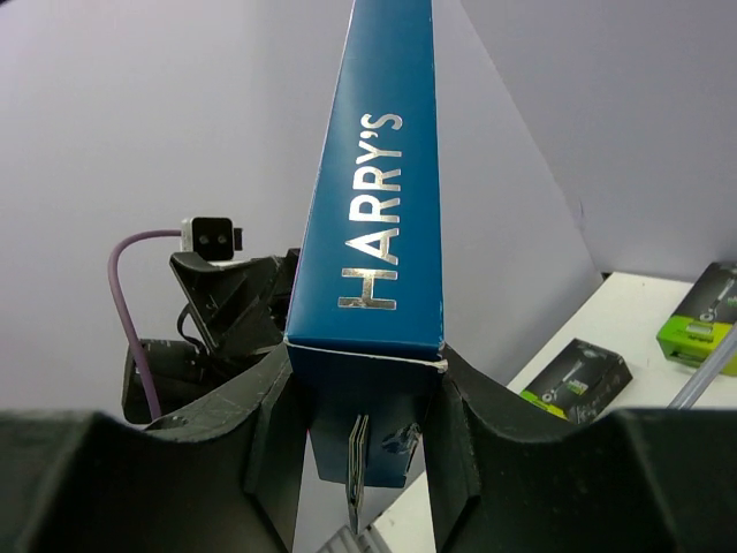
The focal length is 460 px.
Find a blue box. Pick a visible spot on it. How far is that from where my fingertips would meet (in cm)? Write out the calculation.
Where the fingertips would meet: pixel (357, 332), depth ≈ 14.9 cm
Blue box: pixel (364, 325), depth ≈ 9.6 cm
Ahead = object depth - fingertip depth = 9.6 - 14.9 = -5.3 cm
Right of the fingertips ≈ 0.3 cm
Down from the fingertips ≈ -0.8 cm
Straight-line distance = √(ahead² + right² + down²) = √((-5.3)² + 0.3² + (-0.8)²) = 5.4 cm
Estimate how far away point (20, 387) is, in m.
0.594
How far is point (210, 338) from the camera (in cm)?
32.3
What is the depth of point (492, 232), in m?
0.866
